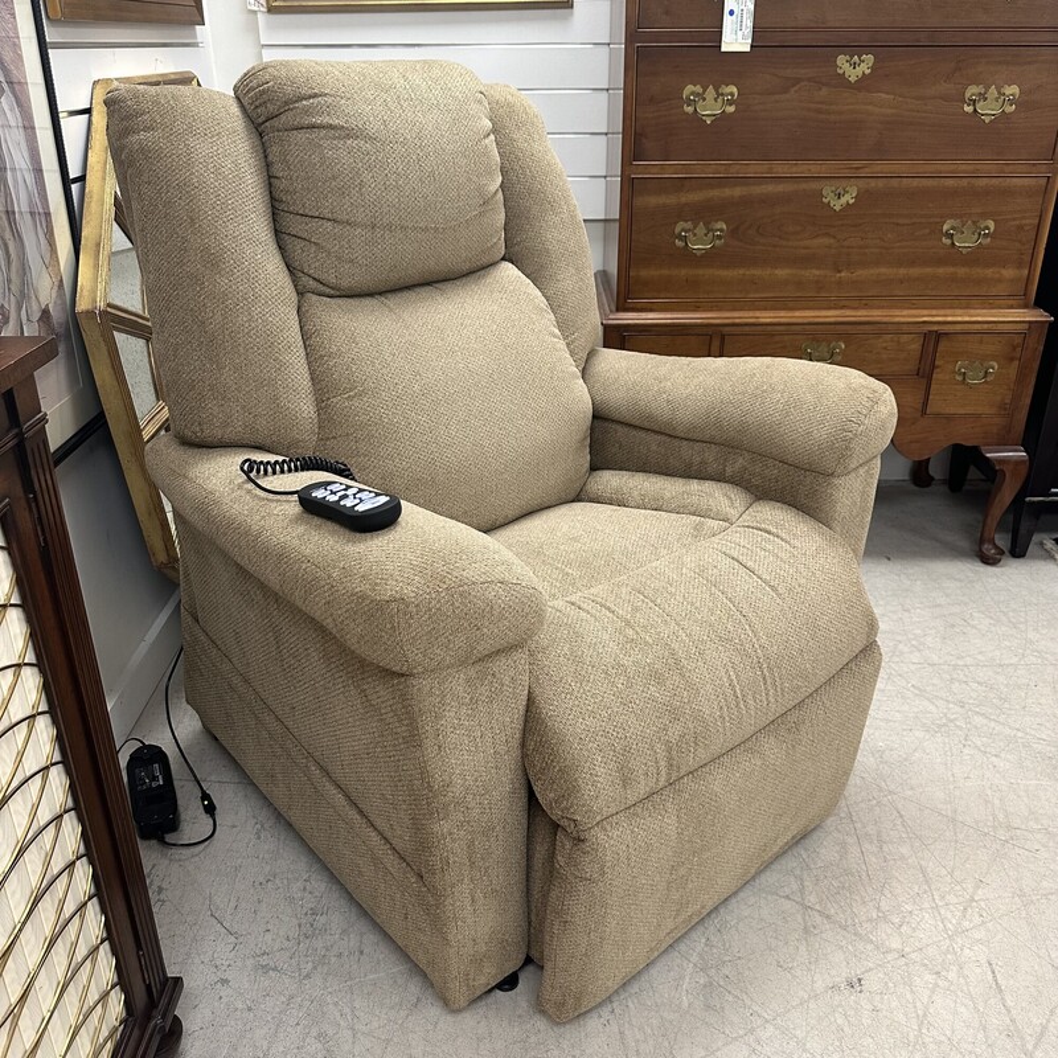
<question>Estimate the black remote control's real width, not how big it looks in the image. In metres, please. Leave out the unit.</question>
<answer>0.06</answer>
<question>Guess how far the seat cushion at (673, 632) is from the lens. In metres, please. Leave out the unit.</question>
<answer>2.03</answer>
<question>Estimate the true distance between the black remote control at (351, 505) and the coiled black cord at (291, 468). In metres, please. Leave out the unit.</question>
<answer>0.25</answer>
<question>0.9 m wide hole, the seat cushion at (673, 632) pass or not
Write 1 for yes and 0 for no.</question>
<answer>1</answer>
